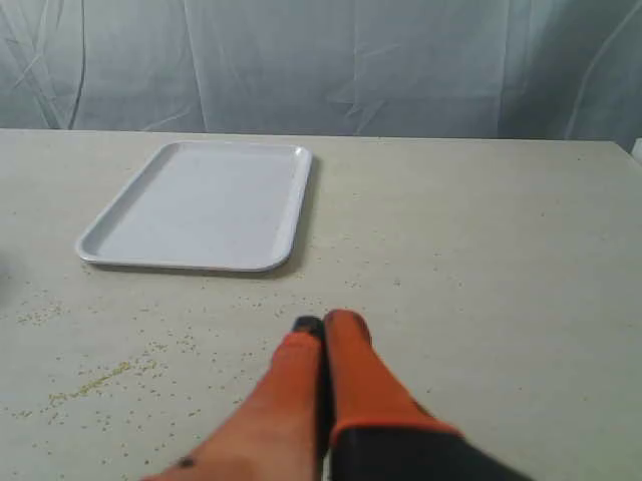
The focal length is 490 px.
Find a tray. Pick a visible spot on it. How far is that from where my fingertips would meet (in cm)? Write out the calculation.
Where the fingertips would meet: at (326, 358), depth ~ 12.0 cm
Tray: at (202, 205), depth ~ 52.1 cm
Ahead = object depth - fingertip depth = 52.1 - 12.0 = 40.1 cm
Right of the fingertips ~ -12.6 cm
Down from the fingertips ~ -4.8 cm
Total distance = sqrt(ahead**2 + right**2 + down**2) = sqrt(40.1**2 + (-12.6)**2 + (-4.8)**2) = 42.3 cm
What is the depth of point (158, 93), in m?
0.791
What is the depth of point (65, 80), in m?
0.791
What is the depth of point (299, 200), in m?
0.518
